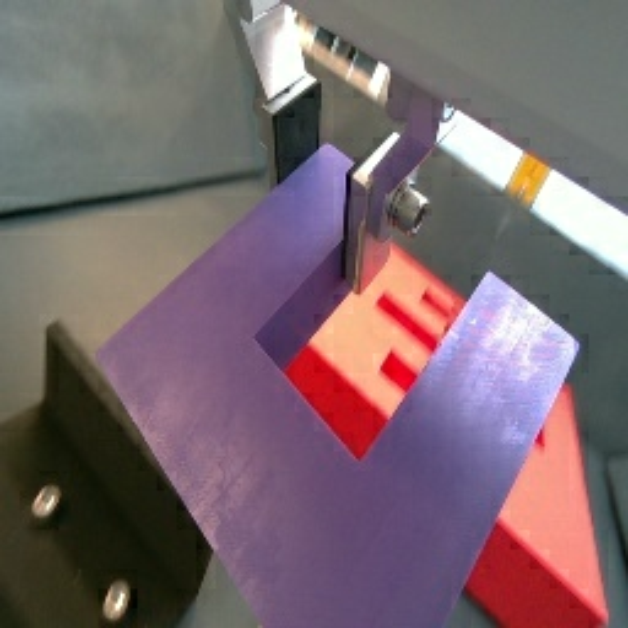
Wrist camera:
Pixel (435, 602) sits 4.7 inches from the camera.
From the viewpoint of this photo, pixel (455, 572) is 4.9 inches away.
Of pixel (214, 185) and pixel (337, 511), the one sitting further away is pixel (214, 185).
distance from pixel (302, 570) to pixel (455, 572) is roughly 1.9 inches
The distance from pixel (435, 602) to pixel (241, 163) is 19.8 inches.
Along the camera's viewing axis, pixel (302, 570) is 4.9 inches out.
